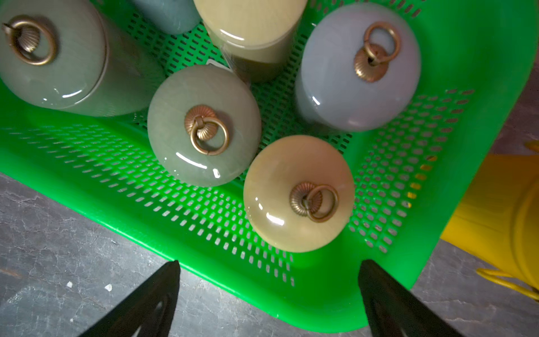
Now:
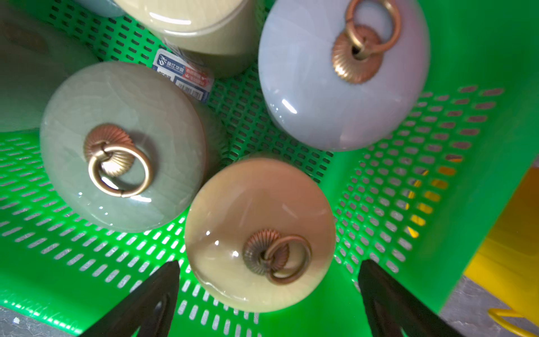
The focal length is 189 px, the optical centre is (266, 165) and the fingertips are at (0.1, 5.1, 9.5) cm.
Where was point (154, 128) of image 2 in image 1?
[231, 109]
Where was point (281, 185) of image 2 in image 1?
[316, 151]
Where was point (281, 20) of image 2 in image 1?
[319, 39]
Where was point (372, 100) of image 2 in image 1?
[381, 94]
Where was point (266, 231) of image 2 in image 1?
[306, 183]
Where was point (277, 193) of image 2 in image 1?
[313, 157]
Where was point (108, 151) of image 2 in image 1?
[204, 122]
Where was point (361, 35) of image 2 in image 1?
[374, 50]
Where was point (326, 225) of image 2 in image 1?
[347, 183]
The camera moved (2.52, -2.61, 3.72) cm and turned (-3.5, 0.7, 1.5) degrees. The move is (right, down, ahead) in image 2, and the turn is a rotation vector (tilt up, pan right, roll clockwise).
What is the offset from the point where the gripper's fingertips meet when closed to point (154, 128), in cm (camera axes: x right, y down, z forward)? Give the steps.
Match in image 1: (231, 109)
Lens distortion: small
Without the rotation = (231, 109) rotated by (3.5, -0.7, -1.5) degrees = (226, 97)
Parallax in x = 226 − 154 = 72 px
Pixels from centre = 226 − 266 = -40 px
Depth = (focal length × move right − pixels from centre × move ahead) / parallax = (189 × 2.52 − (-40) × 3.72) / 72 = (476.28 − (-148.8)) / 72 = 625.08 / 72 = 8.7 cm
Right of the camera = (x − centre x) × depth / focal length = (154 − 266) × 8.7 / 189 = -5.2 cm
Down from the camera = (y − centre y) × depth / focal length = (128 − 165) × 8.7 / 189 = -1.7 cm
From the fingertips = (right, down, depth) − fingertips = (-5.2, -1.7, 8.7) − (0.1, 5.1, 9.5) = (-5.3, -6.8, -0.8) cm
If I closed now, would that point be between the fingertips? no
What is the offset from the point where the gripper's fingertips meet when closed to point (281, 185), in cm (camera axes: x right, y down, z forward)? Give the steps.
Match in image 1: (316, 151)
Lens distortion: small
Without the rotation = (316, 151) rotated by (3.5, -0.7, -1.5) degrees = (313, 138)
Parallax in y = 138 − 185 = -47 px
Pixels from centre = 138 − 165 = -27 px
Depth = (focal length × move down − pixels from centre × move ahead) / parallax = (189 × (-2.61) − (-27) × 3.72) / (-47) = (-493.29 − (-100.44)) / (-47) = -392.85 / (-47) = 8.4 cm
Right of the camera = (x − centre x) × depth / focal length = (281 − 266) × 8.4 / 189 = 0.7 cm
Down from the camera = (y − centre y) × depth / focal length = (185 − 165) × 8.4 / 189 = 0.9 cm
From the fingertips = (right, down, depth) − fingertips = (0.7, 0.9, 8.4) − (0.1, 5.1, 9.5) = (0.6, -4.2, -1.1) cm
If I closed now, would that point be between the fingertips? no
